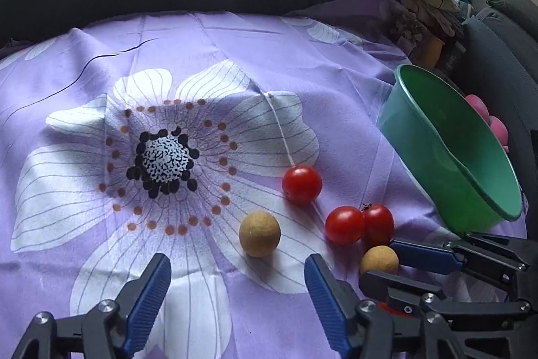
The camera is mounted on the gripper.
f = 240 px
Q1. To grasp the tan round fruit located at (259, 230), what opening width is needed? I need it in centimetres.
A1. 2.4 centimeters

